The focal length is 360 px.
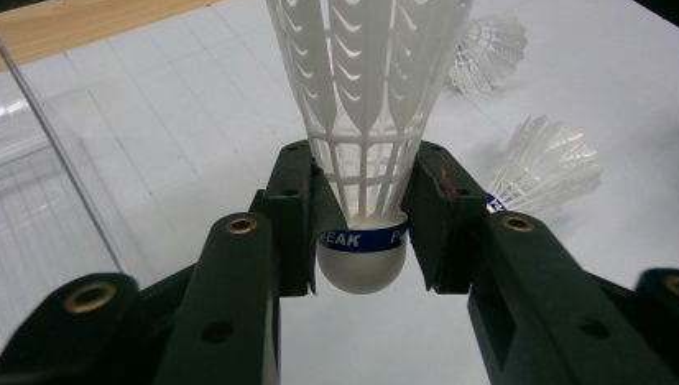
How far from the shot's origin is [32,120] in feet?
0.788

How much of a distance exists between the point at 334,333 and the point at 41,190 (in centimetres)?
19.6

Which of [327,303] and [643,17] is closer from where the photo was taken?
[327,303]

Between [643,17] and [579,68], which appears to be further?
[643,17]

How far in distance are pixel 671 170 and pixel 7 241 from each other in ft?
1.501

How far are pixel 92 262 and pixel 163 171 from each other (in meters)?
0.066

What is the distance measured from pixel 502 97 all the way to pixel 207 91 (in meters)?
0.238

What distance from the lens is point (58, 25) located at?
310mm

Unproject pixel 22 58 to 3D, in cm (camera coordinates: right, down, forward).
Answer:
(-23.6, -10.0, 26.7)

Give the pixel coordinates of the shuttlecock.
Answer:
(364, 160)

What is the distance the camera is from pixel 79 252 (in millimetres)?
200

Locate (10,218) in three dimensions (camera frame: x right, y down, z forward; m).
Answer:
(-0.190, 0.015, 0.206)

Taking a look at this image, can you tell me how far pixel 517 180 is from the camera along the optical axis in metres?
0.215

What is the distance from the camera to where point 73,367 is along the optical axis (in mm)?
45

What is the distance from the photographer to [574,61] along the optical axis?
331mm

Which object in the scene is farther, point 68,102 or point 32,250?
point 68,102

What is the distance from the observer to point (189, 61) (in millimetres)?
281

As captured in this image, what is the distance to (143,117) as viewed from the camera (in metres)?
0.250
